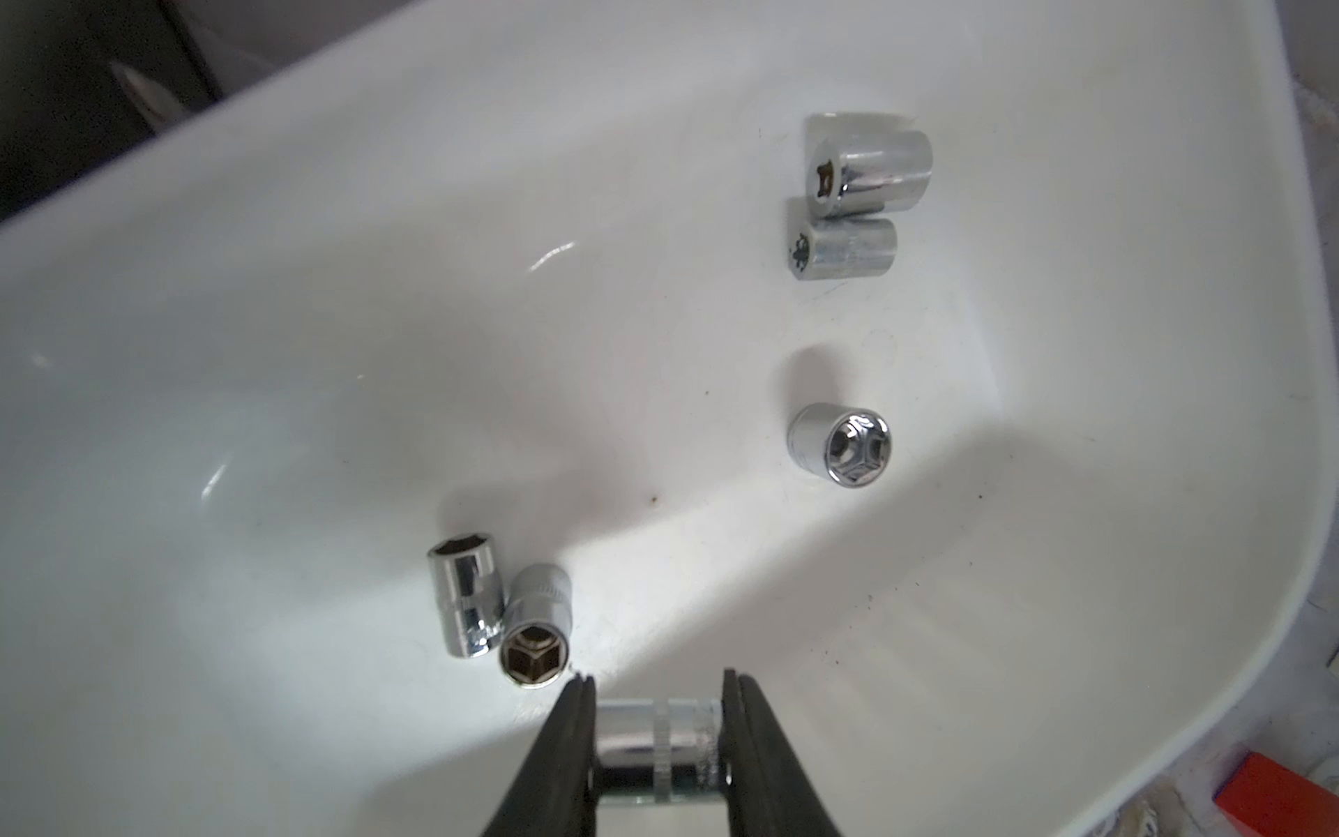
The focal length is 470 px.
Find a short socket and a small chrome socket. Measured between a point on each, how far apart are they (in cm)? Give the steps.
Short socket: pixel (867, 172), depth ≈ 11.3 cm
Small chrome socket: pixel (839, 440), depth ≈ 11.8 cm
Offset in the image plane ≈ 6.1 cm
Depth offset = 11.8 − 11.3 = 0.5 cm
Straight-line distance = √(offset in the image plane² + depth offset²) = √(6.1² + 0.5²) = 6.1 cm
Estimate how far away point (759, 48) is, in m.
0.110
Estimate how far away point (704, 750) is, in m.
0.077
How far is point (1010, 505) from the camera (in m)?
0.144
